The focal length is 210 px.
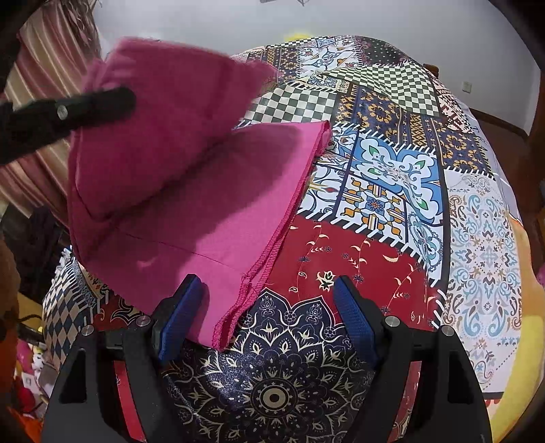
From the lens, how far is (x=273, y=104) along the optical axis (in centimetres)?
29.8

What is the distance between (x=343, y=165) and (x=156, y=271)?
0.198 m

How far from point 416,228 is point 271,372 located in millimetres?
174

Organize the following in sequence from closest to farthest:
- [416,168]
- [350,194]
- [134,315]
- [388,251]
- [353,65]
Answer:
[134,315] < [388,251] < [350,194] < [416,168] < [353,65]

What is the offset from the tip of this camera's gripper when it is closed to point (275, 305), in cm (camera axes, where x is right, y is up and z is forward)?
(0.3, -0.7, -2.0)

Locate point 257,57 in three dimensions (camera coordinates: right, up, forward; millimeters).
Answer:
(-33, 601, 573)

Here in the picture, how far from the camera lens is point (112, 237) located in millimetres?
132

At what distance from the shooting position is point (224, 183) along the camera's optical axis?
0.540 feet

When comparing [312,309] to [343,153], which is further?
[343,153]

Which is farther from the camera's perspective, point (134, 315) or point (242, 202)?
point (242, 202)

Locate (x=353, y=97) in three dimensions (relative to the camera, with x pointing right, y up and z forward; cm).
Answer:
(14.3, 21.1, 27.9)

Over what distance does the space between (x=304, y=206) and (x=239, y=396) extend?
14.1cm

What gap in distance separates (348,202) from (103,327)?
0.695 feet

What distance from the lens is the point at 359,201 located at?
6.73 inches

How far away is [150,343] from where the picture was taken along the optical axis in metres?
0.061

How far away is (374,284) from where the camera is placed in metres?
0.119

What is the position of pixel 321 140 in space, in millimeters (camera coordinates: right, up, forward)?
(59, 93, 210)

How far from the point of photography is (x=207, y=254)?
0.126 m

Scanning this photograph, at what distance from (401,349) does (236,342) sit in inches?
2.95

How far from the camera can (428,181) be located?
208 mm

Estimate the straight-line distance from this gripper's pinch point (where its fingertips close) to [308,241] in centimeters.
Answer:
4.0

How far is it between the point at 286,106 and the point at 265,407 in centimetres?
35.9

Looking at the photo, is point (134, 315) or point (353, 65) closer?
point (134, 315)

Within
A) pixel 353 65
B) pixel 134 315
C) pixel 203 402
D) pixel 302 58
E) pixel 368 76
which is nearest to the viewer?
pixel 203 402

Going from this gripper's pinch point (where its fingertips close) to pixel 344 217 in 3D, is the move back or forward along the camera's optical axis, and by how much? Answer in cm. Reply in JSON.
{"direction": "forward", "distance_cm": 2.9}

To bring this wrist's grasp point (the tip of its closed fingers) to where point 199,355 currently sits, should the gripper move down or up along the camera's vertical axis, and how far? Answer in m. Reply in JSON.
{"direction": "down", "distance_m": 0.027}

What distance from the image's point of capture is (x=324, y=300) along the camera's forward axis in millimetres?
112
